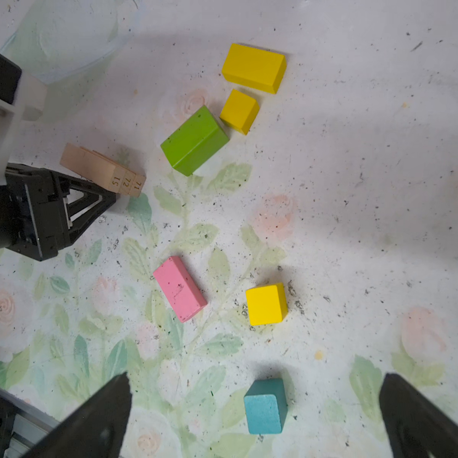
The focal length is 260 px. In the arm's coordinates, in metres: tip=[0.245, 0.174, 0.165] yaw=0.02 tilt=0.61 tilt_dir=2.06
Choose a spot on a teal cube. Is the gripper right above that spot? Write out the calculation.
Teal cube: pixel (266, 409)
Where the gripper would land: (303, 310)
Gap right in the image: about -0.028 m
Gap up in the image: about -0.072 m
Image right, in the arm's axes = (cos(yaw), sin(yaw)) = (cos(0.02), sin(0.02)) = (1.000, 0.020)
Image up, in the arm's axes = (-sin(yaw), cos(yaw)) = (-0.020, 1.000)
Move = gap right * image right + gap up * image up = -0.028 * (1.000, 0.020) + (-0.072) * (-0.020, 1.000) = (-0.027, -0.073) m
Goal = tip + move = (0.245, 0.174) + (-0.027, -0.073) = (0.218, 0.101) m
Length of the move = sqrt((-0.027)^2 + (-0.073)^2) = 0.078 m
Lined up (within 0.02 m)? 0.078 >= 0.02, so no
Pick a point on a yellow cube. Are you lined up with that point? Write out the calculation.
Yellow cube: pixel (266, 307)
Where the gripper would land: (303, 310)
Gap right in the image: about -0.028 m
Gap up in the image: about 0.007 m
Image right, in the arm's axes = (cos(yaw), sin(yaw)) = (cos(0.02), sin(0.02)) = (1.000, 0.020)
Image up, in the arm's axes = (-sin(yaw), cos(yaw)) = (-0.020, 1.000)
Move = gap right * image right + gap up * image up = -0.028 * (1.000, 0.020) + 0.007 * (-0.020, 1.000) = (-0.028, 0.006) m
Goal = tip + move = (0.245, 0.174) + (-0.028, 0.006) = (0.217, 0.180) m
Length of the move = sqrt((-0.028)^2 + 0.006^2) = 0.029 m
Lined up (within 0.02 m)? 0.029 >= 0.02, so no
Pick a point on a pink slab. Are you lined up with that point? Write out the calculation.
Pink slab: pixel (177, 285)
Where the gripper would land: (303, 310)
Gap right in the image: about -0.127 m
Gap up in the image: about 0.022 m
Image right, in the arm's axes = (cos(yaw), sin(yaw)) = (cos(0.02), sin(0.02)) = (1.000, 0.020)
Image up, in the arm's axes = (-sin(yaw), cos(yaw)) = (-0.020, 1.000)
Move = gap right * image right + gap up * image up = -0.127 * (1.000, 0.020) + 0.022 * (-0.020, 1.000) = (-0.127, 0.019) m
Goal = tip + move = (0.245, 0.174) + (-0.127, 0.019) = (0.118, 0.193) m
Length of the move = sqrt((-0.127)^2 + 0.019^2) = 0.128 m
Lined up (within 0.02 m)? 0.128 >= 0.02, so no
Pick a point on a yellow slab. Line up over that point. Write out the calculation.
Yellow slab: pixel (253, 67)
Where the gripper would land: (303, 310)
Gap right in the image: about -0.043 m
Gap up in the image: about 0.224 m
Image right, in the arm's axes = (cos(yaw), sin(yaw)) = (cos(0.02), sin(0.02)) = (1.000, 0.020)
Image up, in the arm's axes = (-sin(yaw), cos(yaw)) = (-0.020, 1.000)
Move = gap right * image right + gap up * image up = -0.043 * (1.000, 0.020) + 0.224 * (-0.020, 1.000) = (-0.047, 0.223) m
Goal = tip + move = (0.245, 0.174) + (-0.047, 0.223) = (0.198, 0.397) m
Length of the move = sqrt((-0.047)^2 + 0.223^2) = 0.228 m
Lined up to begin with (within 0.02 m)? 0.228 >= 0.02, so no
